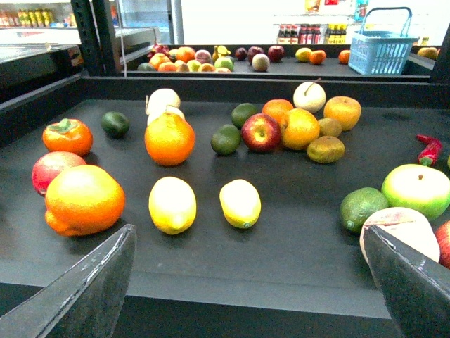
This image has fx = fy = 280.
* **depth to the green fruit at (x=361, y=208) (centimetres):** 38.3
* **distance from fingertips to the large orange fruit at (x=85, y=200) (centimetres):** 32.0
* **TCP to the lemon at (x=172, y=204) along tool axis (centimetres):** 23.1
* **sideways alignment to the lemon at (x=172, y=204) (centimetres):** left: 8.0
* **required lateral move for the green fruit at (x=361, y=208):** right
